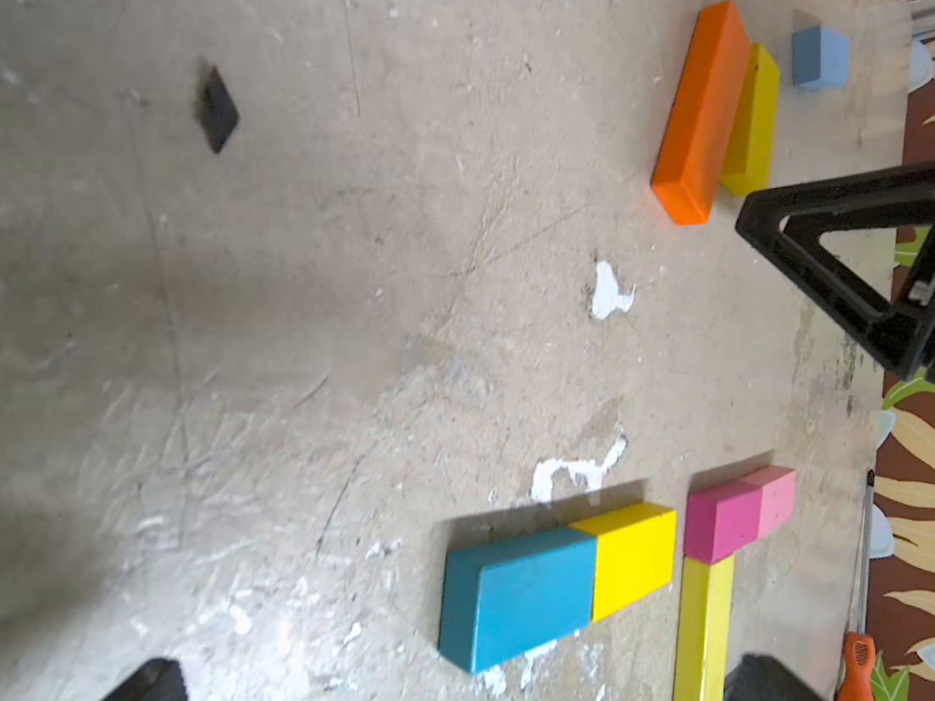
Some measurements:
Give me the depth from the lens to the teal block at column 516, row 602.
It's 171 mm away.
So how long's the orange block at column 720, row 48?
Looks like 94 mm.
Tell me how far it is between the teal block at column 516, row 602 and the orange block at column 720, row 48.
roughly 228 mm
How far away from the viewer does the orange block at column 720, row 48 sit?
About 244 mm from the camera.
